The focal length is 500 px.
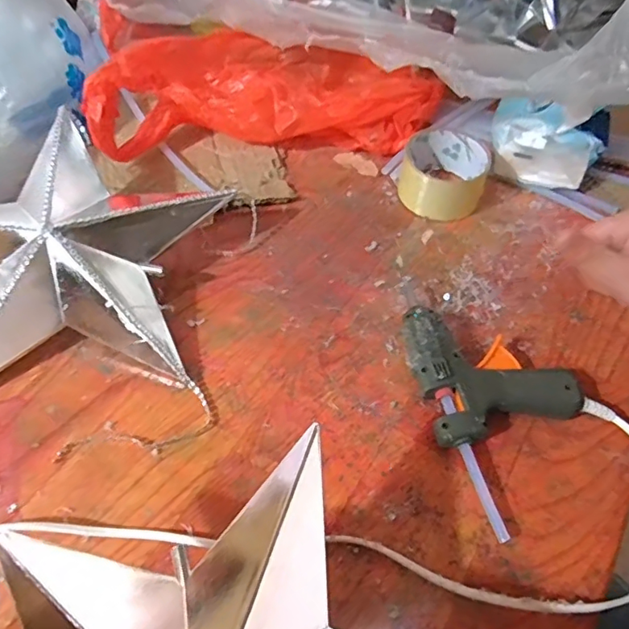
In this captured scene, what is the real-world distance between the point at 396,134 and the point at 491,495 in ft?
1.201

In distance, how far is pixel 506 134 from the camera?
1.592 feet

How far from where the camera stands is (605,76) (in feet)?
1.258

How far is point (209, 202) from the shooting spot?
0.428m

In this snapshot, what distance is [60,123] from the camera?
0.452m

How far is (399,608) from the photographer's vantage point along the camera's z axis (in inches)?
11.38

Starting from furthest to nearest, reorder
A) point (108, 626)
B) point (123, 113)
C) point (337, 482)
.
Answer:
point (123, 113)
point (337, 482)
point (108, 626)

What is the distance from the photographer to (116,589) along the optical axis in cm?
22.5

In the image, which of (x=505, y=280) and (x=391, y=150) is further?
(x=391, y=150)

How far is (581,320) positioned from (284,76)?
370 mm

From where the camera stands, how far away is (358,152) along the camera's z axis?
1.759 feet

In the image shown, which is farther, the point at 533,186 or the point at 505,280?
the point at 533,186

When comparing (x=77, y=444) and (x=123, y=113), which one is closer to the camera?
(x=77, y=444)

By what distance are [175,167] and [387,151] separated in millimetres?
211

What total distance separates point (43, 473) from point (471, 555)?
0.939ft

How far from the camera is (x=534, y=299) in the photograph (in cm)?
42.3

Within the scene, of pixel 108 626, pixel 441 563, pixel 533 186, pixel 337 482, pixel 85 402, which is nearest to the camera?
pixel 108 626

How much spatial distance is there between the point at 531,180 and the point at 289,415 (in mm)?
343

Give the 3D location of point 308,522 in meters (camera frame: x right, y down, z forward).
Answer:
(-0.002, 0.103, 0.242)

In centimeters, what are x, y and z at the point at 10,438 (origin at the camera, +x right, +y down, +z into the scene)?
(-20.7, 8.6, 35.6)

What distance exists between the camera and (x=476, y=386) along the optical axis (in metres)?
0.347

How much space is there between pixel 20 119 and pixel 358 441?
0.412 m

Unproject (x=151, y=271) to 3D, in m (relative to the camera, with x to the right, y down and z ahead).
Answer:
(-0.125, -0.032, 0.404)
